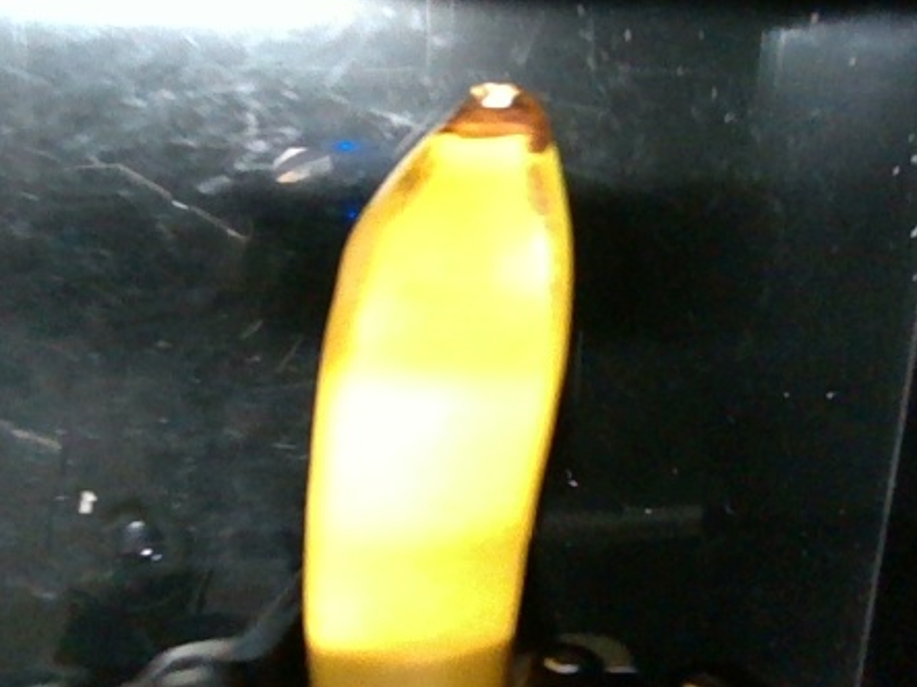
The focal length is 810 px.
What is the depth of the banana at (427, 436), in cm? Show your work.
Actual size ~ 3.5 cm
Edge pixels: (314, 420), (546, 454)
Size in pixels = sqrt((546 - 314)**2 + (454 - 420)**2) = 234 px
Depth = focal length * actual size / size in pixels = 810 * 3.5 / 234 = 12.1 cm
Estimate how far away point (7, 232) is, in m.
0.133
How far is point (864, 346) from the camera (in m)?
0.158
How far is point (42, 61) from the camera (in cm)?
12.7
